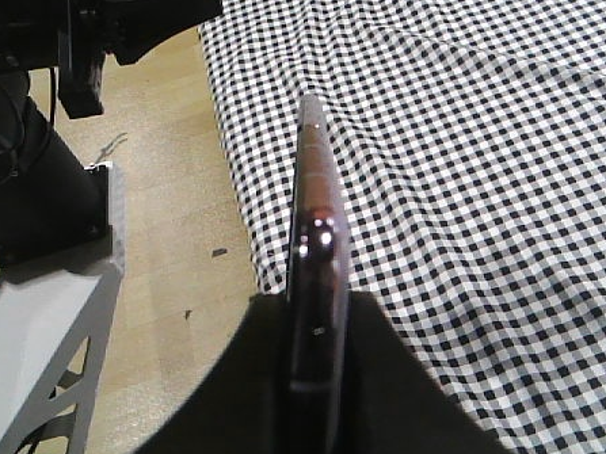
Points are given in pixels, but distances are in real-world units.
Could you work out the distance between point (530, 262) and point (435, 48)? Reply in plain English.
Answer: My estimate is 387 millimetres.
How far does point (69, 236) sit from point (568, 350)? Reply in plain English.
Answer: The distance is about 493 millimetres.
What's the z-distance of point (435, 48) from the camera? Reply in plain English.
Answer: About 985 millimetres.
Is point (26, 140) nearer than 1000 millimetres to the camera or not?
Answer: Yes
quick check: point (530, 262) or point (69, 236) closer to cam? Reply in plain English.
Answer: The nearer one is point (69, 236).
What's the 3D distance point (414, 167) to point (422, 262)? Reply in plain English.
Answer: Around 148 millimetres.
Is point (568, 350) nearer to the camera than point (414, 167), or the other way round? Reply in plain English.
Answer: The closer one is point (568, 350).
